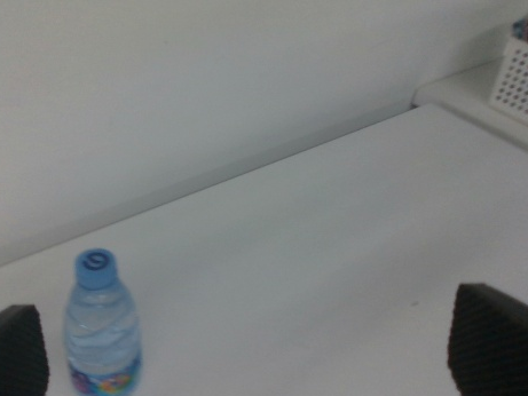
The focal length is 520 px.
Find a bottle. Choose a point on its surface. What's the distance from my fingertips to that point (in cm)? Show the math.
Where the fingertips would meet: pixel (243, 340), depth ≈ 11.9 cm
Bottle: pixel (102, 333), depth ≈ 42.5 cm
Ahead = object depth − fingertip depth = 42.5 − 11.9 = 30.6 cm
Right of the fingertips ≈ -10.5 cm
Down from the fingertips ≈ 7.4 cm
Straight-line distance = √(ahead² + right² + down²) = √(30.6² + (-10.5)² + 7.4²) = 33.2 cm
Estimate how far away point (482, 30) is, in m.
1.066
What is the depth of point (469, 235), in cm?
69.5
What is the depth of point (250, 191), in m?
0.744
